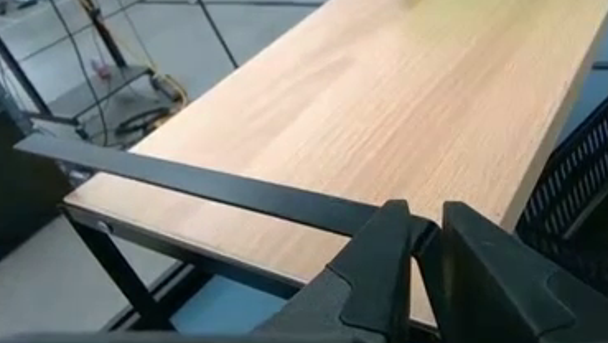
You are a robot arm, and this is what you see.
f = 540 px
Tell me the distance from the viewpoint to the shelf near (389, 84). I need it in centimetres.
25.4 cm
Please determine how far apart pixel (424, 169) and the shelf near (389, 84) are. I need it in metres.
0.075 m
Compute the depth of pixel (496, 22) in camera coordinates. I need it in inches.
10.8 in
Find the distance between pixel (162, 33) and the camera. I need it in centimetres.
376.8 cm
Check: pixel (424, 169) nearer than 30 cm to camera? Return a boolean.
true
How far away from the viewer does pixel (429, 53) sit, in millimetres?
268 mm
